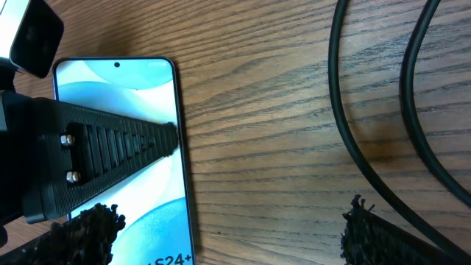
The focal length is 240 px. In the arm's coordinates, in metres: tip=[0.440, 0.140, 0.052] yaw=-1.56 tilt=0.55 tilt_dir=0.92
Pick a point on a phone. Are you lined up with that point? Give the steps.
Phone: at (123, 85)
Going straight down, the gripper lands at: (275, 178)
Offset right in the picture: about -0.101 m
Offset up in the picture: about 0.058 m
Picture right, in the arm's axes = (cos(yaw), sin(yaw)) = (cos(-1.56), sin(-1.56)) = (0.011, -1.000)
Picture up, in the arm's axes = (-sin(yaw), cos(yaw)) = (1.000, 0.011)
Move = offset right * picture right + offset up * picture up = -0.101 * (0.011, -1.000) + 0.058 * (1.000, 0.011) = (0.057, 0.102) m
Goal = tip + move = (0.440, 0.140) + (0.057, 0.102) = (0.497, 0.242) m
Length of the move = sqrt(0.057^2 + 0.102^2) = 0.117 m
Lined up (within 0.02 m)? 0.117 >= 0.02, so no
